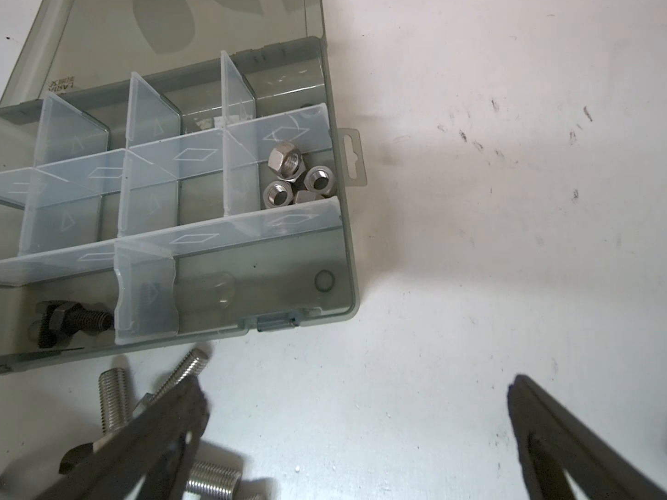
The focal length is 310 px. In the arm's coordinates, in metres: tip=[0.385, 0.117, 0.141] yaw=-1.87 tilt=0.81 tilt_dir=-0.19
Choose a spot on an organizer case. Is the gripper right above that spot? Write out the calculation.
Organizer case: at (277, 292)
Going straight down, the gripper lands at: (373, 365)
Gap right in the picture ≈ -0.072 m
Gap up in the picture ≈ 0.047 m
Picture right, in the arm's axes = (cos(yaw), sin(yaw)) = (cos(-1.87), sin(-1.87)) = (-0.295, -0.956)
Picture up, in the arm's axes = (-sin(yaw), cos(yaw)) = (0.956, -0.295)
Move = gap right * picture right + gap up * picture up = -0.072 * (-0.295, -0.956) + 0.047 * (0.956, -0.295) = (0.066, 0.055) m
New position = tip + move = (0.385, 0.117) + (0.066, 0.055) = (0.451, 0.172) m
Length of the move = sqrt(0.066^2 + 0.055^2) = 0.086 m
Lined up (within 0.02 m)? 0.086 >= 0.02, so no
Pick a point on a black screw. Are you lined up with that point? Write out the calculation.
Black screw: at (71, 322)
Going straight down, the gripper lands at: (373, 365)
Gap right in the picture ≈ -0.231 m
Gap up in the picture ≈ 0.025 m
Picture right, in the arm's axes = (cos(yaw), sin(yaw)) = (cos(-1.87), sin(-1.87)) = (-0.295, -0.956)
Picture up, in the arm's axes = (-sin(yaw), cos(yaw)) = (0.956, -0.295)
Move = gap right * picture right + gap up * picture up = -0.231 * (-0.295, -0.956) + 0.025 * (0.956, -0.295) = (0.092, 0.213) m
New position = tip + move = (0.385, 0.117) + (0.092, 0.213) = (0.477, 0.330) m
Length of the move = sqrt(0.092^2 + 0.213^2) = 0.232 m
Lined up (within 0.02 m)? 0.232 >= 0.02, so no
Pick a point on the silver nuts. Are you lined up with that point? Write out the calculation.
Silver nuts: at (293, 175)
Going straight down, the gripper lands at: (373, 365)
Gap right in the picture ≈ -0.060 m
Gap up in the picture ≈ 0.131 m
Picture right, in the arm's axes = (cos(yaw), sin(yaw)) = (cos(-1.87), sin(-1.87)) = (-0.295, -0.956)
Picture up, in the arm's axes = (-sin(yaw), cos(yaw)) = (0.956, -0.295)
Move = gap right * picture right + gap up * picture up = -0.060 * (-0.295, -0.956) + 0.131 * (0.956, -0.295) = (0.143, 0.019) m
New position = tip + move = (0.385, 0.117) + (0.143, 0.019) = (0.528, 0.136) m
Length of the move = sqrt(0.143^2 + 0.019^2) = 0.144 m
Lined up (within 0.02 m)? 0.144 >= 0.02, so no
